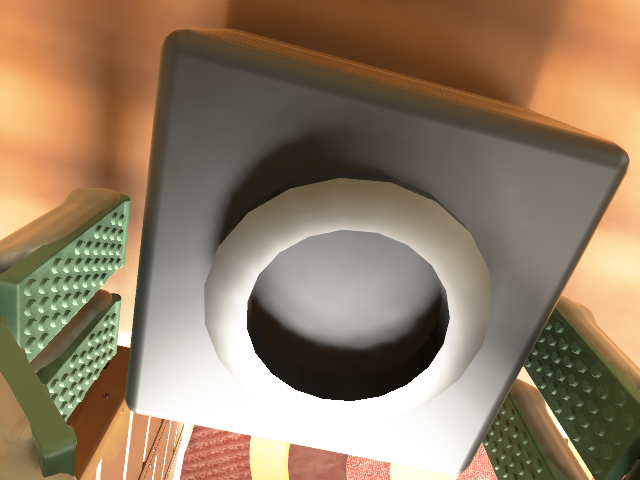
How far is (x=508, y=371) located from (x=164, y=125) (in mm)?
80

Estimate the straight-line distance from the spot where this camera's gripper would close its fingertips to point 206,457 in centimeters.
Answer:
129.7

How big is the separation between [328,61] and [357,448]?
0.08 meters

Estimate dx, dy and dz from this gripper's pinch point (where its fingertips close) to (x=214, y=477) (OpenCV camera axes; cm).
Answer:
(-29.3, 63.5, 115.8)

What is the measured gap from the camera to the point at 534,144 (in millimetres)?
75

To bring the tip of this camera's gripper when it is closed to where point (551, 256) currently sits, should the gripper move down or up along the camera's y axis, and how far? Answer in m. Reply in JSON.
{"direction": "up", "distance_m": 0.021}

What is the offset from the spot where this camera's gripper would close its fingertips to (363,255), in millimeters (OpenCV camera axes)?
(7, -21, -51)

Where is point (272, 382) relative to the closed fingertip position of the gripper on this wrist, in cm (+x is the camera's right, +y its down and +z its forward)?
(-0.9, 0.3, -4.6)

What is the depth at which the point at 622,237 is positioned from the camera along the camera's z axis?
0.13 metres

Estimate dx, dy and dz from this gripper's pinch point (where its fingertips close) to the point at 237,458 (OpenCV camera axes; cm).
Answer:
(-22.4, 56.8, 112.6)

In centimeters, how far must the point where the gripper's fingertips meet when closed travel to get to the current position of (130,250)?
6.0

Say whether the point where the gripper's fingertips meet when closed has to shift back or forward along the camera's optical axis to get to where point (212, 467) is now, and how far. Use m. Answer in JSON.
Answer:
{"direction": "forward", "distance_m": 1.142}

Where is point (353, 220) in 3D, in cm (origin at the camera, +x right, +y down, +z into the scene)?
(0.5, -0.3, 7.4)

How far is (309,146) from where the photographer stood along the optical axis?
76mm

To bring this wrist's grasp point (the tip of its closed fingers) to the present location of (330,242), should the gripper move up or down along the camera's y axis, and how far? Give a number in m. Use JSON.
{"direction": "up", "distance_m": 0.023}

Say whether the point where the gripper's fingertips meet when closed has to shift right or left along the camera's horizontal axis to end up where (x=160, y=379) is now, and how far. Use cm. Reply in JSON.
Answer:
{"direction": "left", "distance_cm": 3.3}

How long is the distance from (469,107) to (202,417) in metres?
0.08

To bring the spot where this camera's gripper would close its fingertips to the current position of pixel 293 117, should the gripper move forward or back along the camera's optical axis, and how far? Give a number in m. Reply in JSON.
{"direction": "back", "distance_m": 0.060}

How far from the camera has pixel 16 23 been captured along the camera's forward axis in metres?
0.11

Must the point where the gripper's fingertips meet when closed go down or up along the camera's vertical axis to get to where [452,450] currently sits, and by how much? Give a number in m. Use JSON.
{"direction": "down", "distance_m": 0.023}
